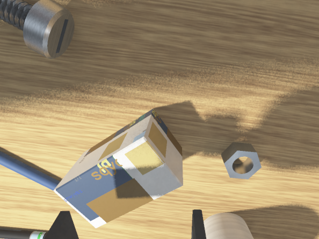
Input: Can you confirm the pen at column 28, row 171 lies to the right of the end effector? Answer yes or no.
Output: No
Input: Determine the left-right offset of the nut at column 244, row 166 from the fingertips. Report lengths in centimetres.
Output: right 7.9
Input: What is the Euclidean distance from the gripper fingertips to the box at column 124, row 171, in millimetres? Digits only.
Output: 31
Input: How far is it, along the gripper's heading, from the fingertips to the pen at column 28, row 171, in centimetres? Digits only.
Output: 6.9
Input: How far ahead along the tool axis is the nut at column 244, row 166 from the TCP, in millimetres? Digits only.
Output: 66
